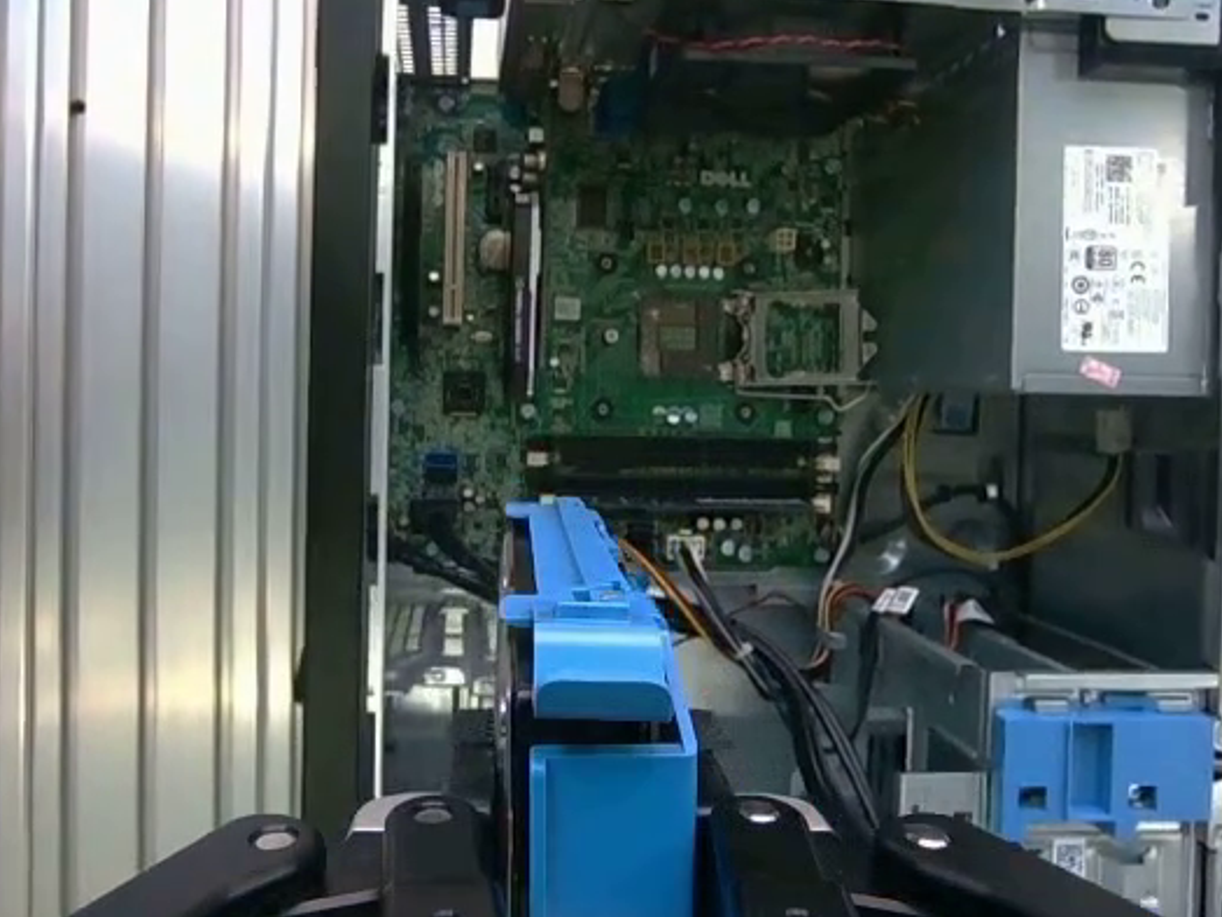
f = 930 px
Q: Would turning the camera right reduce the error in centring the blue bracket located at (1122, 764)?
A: yes
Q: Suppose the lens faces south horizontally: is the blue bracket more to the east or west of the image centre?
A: west
